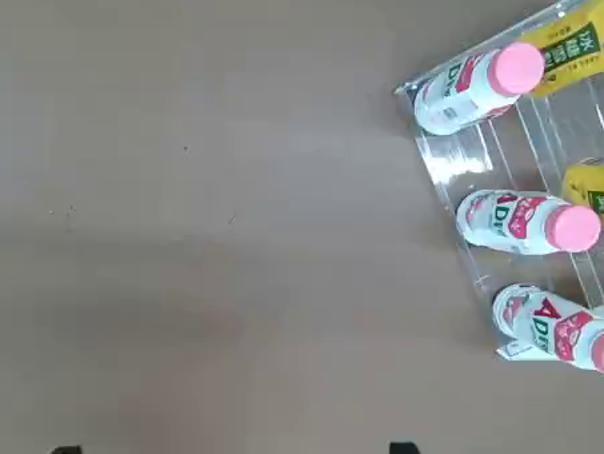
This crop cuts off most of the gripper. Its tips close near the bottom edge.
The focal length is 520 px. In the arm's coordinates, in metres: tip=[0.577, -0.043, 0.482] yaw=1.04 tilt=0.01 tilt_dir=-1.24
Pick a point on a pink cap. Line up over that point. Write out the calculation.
Pink cap: pixel (515, 71)
Going straight down, the gripper lands at: (266, 263)
Offset right in the image ≈ 0.203 m
Offset up in the image ≈ 0.175 m
Image right, in the arm's axes = (cos(yaw), sin(yaw)) = (cos(1.04), sin(1.04)) = (0.506, 0.862)
Image up, in the arm's axes = (-sin(yaw), cos(yaw)) = (-0.862, 0.506)
Move = offset right · image right + offset up · image up = 0.203 · (0.506, 0.862) + 0.175 · (-0.862, 0.506) = (-0.048, 0.264) m
Goal = tip + move = (0.577, -0.043) + (-0.048, 0.264) = (0.529, 0.221) m
Length of the move = √((-0.048)² + 0.264²) = 0.268 m
Lined up already (within 0.02 m)? 0.268 ≥ 0.02, so no
